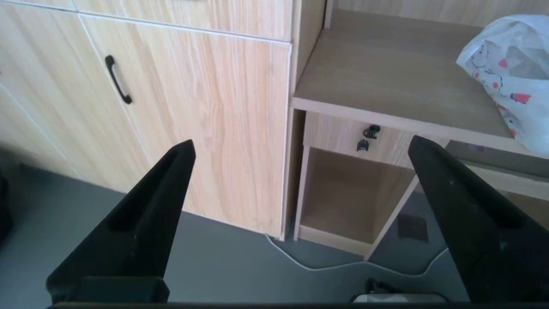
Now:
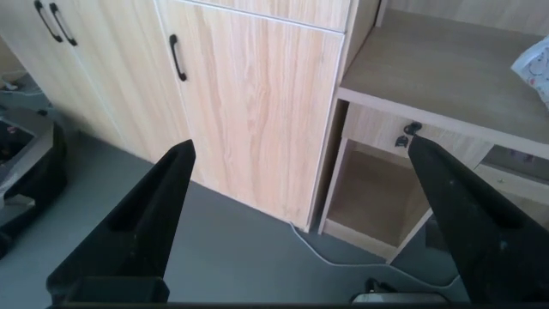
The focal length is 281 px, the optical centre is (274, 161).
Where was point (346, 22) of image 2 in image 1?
[291, 31]
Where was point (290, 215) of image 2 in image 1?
[263, 227]
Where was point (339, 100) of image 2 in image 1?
[295, 110]
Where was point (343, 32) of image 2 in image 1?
[289, 41]
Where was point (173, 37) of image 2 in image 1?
[109, 58]
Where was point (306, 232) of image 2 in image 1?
[282, 240]
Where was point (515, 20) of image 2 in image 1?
[454, 13]
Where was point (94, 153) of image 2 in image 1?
[43, 186]
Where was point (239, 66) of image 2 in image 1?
[186, 83]
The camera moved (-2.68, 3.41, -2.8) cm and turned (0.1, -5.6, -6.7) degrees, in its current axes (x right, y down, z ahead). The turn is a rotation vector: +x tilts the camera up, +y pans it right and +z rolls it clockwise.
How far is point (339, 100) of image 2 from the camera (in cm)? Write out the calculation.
Match in image 1: (295, 110)
Lens distortion: small
Without the rotation = (295, 110) rotated by (-0.1, 5.6, 6.7) degrees = (329, 114)
Disparity in y = 114 − 100 = 14 px
Pixels from centre = 114 − 161 = -47 px
Depth = (focal length × move down − pixels from centre × move ahead) / disparity = (281 × 3.41 − (-47) × (-2.8)) / 14 = (958.21 − 131.6) / 14 = 826.61 / 14 = 59.0 cm
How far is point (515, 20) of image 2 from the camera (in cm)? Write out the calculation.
Match in image 1: (454, 13)
Lens distortion: small
Without the rotation = (454, 13) rotated by (-0.1, 5.6, 6.7) degrees = (513, 28)
Disparity in y = 28 − 20 = 8 px, too small to triangulate
Estimated depth ≈ 69.0 cm
